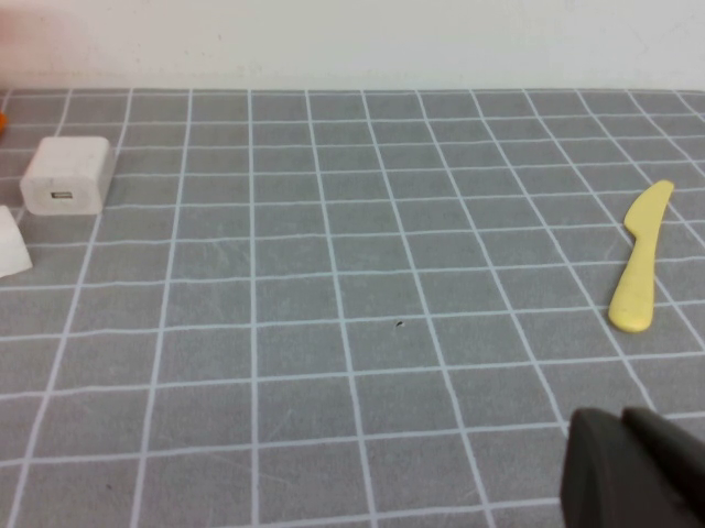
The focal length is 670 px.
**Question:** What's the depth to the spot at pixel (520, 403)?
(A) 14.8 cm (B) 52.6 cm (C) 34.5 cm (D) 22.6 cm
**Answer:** (C) 34.5 cm

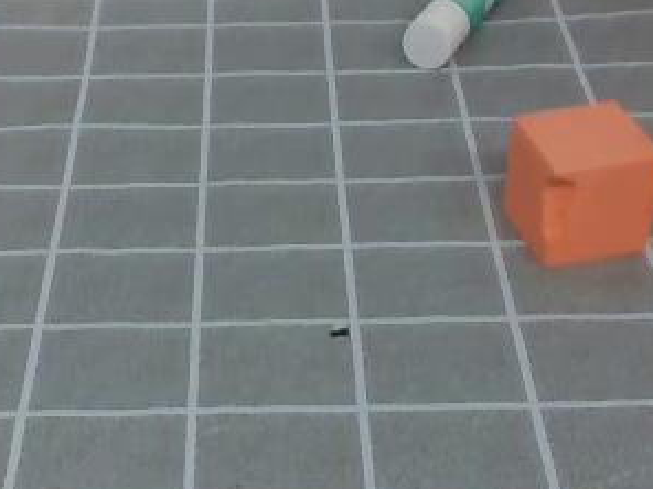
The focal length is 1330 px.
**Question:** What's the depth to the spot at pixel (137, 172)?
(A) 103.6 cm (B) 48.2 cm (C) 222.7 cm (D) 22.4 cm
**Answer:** (B) 48.2 cm

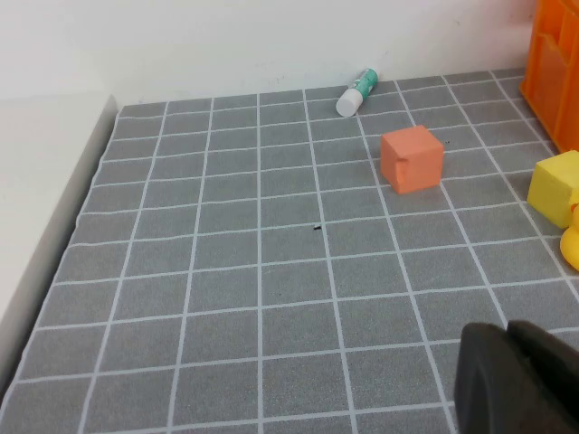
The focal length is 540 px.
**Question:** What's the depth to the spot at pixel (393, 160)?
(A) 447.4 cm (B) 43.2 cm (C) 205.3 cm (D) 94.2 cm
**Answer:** (B) 43.2 cm

